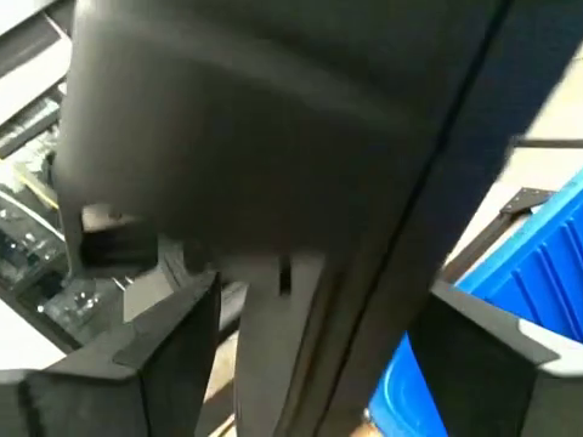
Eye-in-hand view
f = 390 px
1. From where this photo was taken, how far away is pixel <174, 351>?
approximately 7 centimetres
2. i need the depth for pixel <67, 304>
approximately 324 centimetres
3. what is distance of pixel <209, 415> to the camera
approximately 64 centimetres
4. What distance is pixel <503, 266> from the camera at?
approximately 31 centimetres
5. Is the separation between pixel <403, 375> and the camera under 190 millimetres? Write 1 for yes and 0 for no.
0
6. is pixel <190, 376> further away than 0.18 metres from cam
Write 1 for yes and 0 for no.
0
